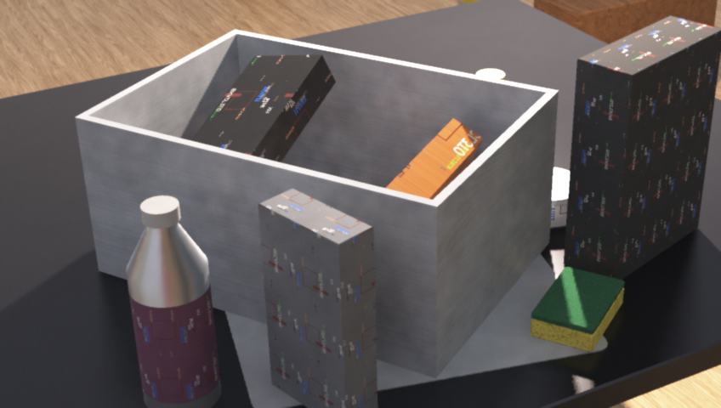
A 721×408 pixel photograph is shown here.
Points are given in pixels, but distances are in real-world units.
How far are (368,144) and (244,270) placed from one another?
0.829 ft

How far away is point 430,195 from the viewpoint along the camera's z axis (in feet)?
3.500

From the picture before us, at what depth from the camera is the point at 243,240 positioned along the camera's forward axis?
106.8 cm

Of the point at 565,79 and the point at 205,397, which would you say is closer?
the point at 205,397

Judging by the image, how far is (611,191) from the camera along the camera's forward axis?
110.4 cm

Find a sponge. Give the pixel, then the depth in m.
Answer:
(577,308), 1.065 m

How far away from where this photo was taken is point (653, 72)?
1064 mm

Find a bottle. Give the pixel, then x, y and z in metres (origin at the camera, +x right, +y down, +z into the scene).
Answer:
(173, 312), at (-0.148, 0.086, 0.935)

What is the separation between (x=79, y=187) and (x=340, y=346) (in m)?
0.547

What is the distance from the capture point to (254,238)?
106.0cm

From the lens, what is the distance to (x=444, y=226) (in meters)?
0.962

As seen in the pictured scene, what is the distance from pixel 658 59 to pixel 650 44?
36mm

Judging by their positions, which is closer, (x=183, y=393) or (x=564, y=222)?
(x=183, y=393)

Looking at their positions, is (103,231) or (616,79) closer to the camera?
(616,79)

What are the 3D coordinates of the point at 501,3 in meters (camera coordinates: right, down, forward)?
(0.223, -0.317, 1.871)

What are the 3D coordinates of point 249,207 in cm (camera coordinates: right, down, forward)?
(-9.8, 0.3, 104.6)

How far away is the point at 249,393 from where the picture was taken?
1.010m

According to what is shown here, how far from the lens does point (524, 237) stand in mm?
1145

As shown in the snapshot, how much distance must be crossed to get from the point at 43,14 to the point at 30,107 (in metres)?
2.558
